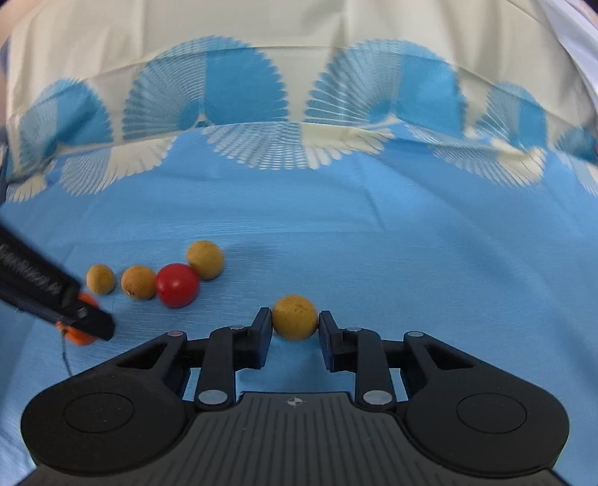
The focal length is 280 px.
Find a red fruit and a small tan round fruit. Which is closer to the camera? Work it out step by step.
Red fruit: at (176, 285), depth ≈ 17.1 cm
Small tan round fruit: at (294, 317), depth ≈ 12.6 cm
Compare the depths: 12.6 < 17.1
Answer: small tan round fruit
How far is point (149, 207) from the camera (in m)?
0.265
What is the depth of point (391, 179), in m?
0.264
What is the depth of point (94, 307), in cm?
13.2
